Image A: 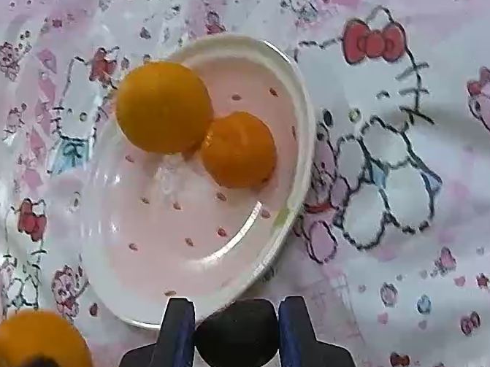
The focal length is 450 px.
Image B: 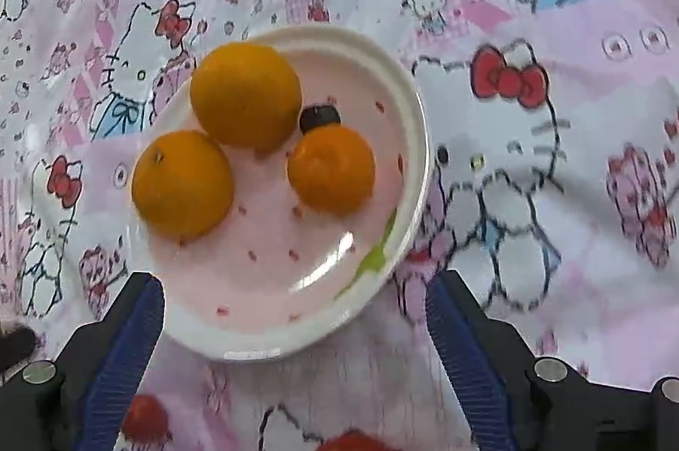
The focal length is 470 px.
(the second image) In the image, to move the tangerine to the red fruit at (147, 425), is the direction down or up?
down
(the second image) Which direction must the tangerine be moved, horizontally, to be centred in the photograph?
right
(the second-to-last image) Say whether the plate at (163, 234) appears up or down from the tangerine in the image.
down
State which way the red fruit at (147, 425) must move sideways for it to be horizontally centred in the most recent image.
right
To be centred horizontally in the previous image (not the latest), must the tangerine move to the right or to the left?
right
